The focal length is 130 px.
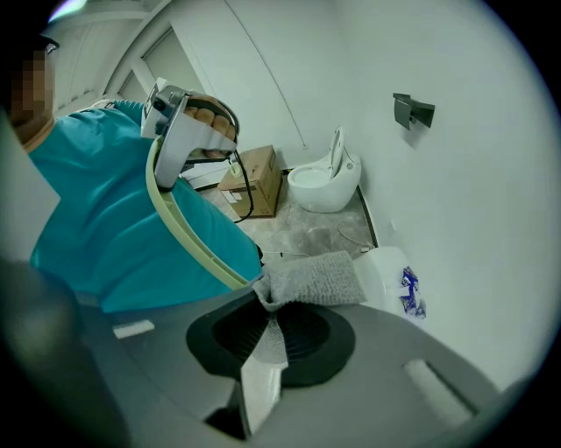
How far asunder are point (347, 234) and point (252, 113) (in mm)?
1679

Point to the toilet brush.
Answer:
[188, 236]

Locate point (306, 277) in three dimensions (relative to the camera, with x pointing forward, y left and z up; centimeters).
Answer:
(8.4, -1.9, -3.8)

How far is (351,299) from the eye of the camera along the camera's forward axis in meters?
0.067

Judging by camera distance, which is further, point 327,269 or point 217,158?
point 217,158

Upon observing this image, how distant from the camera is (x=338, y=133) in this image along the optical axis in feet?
2.754

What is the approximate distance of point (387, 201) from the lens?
77.9cm

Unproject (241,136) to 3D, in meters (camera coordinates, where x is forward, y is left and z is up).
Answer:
(1.532, 0.465, 1.094)

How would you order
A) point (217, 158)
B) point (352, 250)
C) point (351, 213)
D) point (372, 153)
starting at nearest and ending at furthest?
point (217, 158)
point (372, 153)
point (352, 250)
point (351, 213)

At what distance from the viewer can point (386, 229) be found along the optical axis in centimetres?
82.0

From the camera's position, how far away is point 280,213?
5.111 feet

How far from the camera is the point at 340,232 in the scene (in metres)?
1.214

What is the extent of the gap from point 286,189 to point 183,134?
1713 millimetres

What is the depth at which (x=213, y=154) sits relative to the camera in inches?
5.55

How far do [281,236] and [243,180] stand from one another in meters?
0.679

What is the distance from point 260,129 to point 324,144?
0.810 m

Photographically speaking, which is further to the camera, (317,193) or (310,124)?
(310,124)

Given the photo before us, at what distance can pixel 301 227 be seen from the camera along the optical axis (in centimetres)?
137.3
